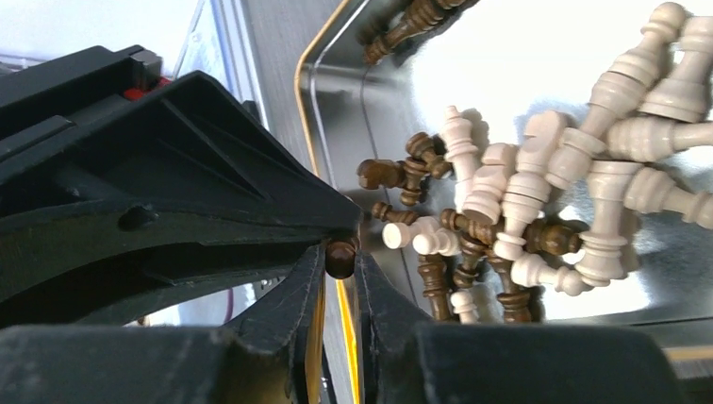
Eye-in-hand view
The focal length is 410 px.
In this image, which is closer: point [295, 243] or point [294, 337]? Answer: point [294, 337]
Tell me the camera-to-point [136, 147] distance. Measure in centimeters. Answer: roughly 12.6 centimetres
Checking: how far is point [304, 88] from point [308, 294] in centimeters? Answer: roughly 17.9 centimetres
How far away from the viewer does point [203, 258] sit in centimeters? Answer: roughly 14.2 centimetres
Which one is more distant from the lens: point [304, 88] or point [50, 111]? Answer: point [304, 88]
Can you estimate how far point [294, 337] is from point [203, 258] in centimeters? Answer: roughly 8.2 centimetres
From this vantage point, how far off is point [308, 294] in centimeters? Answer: roughly 9.8 centimetres
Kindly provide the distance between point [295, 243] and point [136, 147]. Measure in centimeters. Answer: roughly 6.3 centimetres
